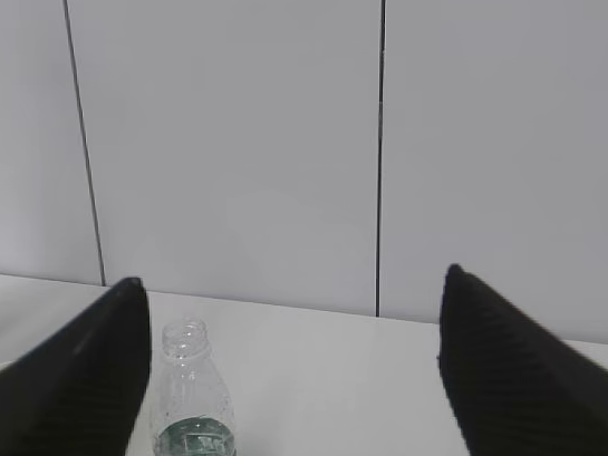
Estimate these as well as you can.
Q: how about the spot at pixel (491, 443), is it farther than 200 mm from the camera
A: No.
Q: What's the distance from my viewpoint to the spot at pixel (407, 128)? (in millimeters) No need to be exact.
A: I'd estimate 628 mm.
Q: Is the camera more than 1000 mm away from the spot at pixel (279, 210)?
A: No.
Q: Does the spot at pixel (221, 374) fall at a range of less than 900 mm from the camera?
A: Yes.
Q: how far between the spot at pixel (407, 128) and the spot at pixel (279, 210)
(in millimeters) No need to be exact.
A: Best guess: 196 mm.
Q: The spot at pixel (206, 144) — depth? (in millimeters) No need to be exact.
A: I'd estimate 702 mm.
Q: What distance separates the spot at pixel (137, 184) from the camera? (in millimeters) No need to be exact.
A: That's 752 mm.
